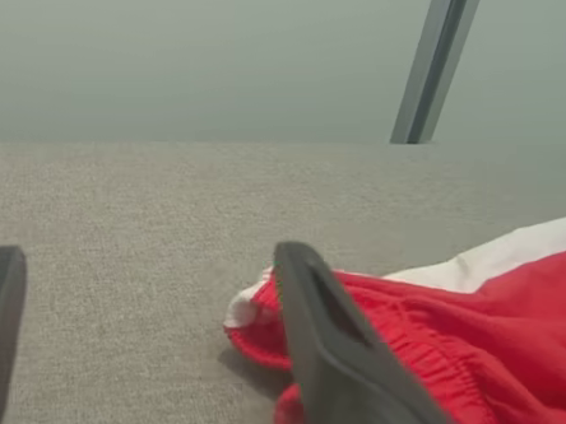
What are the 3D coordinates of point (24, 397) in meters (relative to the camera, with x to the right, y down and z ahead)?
(-0.093, 0.069, 0.222)

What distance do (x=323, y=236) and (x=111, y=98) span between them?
1.471 ft

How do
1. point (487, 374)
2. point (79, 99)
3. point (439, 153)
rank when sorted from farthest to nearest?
point (79, 99) > point (439, 153) > point (487, 374)

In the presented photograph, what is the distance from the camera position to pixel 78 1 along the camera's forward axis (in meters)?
0.653

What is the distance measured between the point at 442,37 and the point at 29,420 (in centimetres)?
75.8

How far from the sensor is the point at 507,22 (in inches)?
34.22

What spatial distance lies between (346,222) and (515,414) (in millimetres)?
166

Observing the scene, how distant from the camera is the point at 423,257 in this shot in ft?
1.191

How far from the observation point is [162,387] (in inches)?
9.54

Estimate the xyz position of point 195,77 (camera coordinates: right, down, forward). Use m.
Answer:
(-0.103, -0.162, 0.748)

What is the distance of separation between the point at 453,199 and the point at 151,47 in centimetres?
41.2

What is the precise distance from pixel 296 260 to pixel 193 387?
16.1 cm

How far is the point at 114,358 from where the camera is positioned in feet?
0.817

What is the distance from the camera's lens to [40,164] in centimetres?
39.2

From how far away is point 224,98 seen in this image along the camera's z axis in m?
0.776

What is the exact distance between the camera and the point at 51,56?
67.4cm

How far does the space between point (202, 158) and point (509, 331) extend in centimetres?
24.0

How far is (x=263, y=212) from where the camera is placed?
38.1 cm

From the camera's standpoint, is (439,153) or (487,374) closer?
(487,374)

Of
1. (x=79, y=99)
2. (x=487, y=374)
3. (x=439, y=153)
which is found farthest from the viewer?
(x=79, y=99)

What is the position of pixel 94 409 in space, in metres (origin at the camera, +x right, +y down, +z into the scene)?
(-0.068, 0.073, 0.227)
